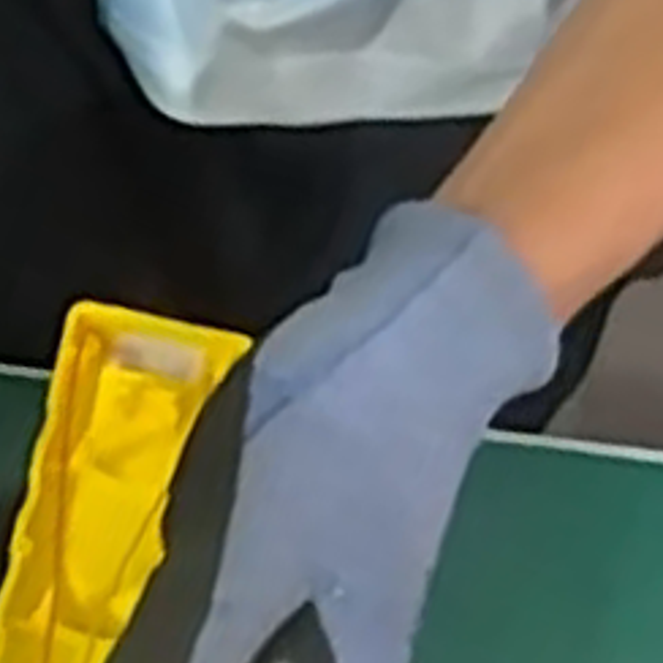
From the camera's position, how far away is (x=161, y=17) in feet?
1.524

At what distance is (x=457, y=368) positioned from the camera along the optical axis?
13.45 inches

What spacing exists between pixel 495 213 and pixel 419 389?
5.2 centimetres

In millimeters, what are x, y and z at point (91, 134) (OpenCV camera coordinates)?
(-70, -58, 489)

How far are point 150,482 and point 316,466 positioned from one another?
2.46 inches

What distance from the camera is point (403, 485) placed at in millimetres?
326

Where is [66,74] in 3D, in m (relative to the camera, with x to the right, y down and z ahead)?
(-0.077, -0.075, 0.485)

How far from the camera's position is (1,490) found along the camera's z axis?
39.8 cm

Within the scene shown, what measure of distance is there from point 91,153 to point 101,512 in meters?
0.162

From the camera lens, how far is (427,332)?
33.8cm

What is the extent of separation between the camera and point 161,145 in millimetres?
510

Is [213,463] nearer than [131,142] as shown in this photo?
Yes

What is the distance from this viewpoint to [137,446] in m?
0.363

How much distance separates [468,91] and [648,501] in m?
0.153

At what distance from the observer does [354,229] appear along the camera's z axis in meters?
0.523

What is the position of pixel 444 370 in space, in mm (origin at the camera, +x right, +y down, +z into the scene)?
(22, 8, 339)

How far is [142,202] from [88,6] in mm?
62

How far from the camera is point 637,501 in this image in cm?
40.7

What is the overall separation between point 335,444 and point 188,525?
3.1 centimetres
